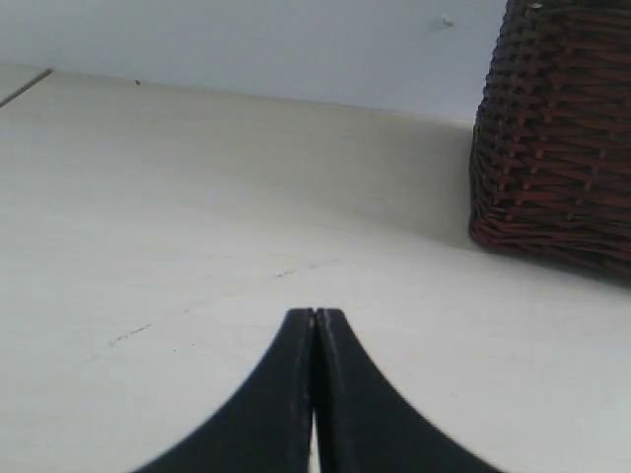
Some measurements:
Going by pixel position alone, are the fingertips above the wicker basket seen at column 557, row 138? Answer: No.
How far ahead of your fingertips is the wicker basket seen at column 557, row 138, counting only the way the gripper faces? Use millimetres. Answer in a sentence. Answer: Along the gripper's pointing direction, the wicker basket seen at column 557, row 138 lies ahead of the fingertips by 270 mm.
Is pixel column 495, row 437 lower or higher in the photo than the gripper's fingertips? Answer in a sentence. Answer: Pixel column 495, row 437 is lower in the photo.
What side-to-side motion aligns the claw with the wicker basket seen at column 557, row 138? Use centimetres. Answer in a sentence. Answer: Relative to the jaws, the side-to-side position of the wicker basket seen at column 557, row 138 is 18.5 cm to the right.
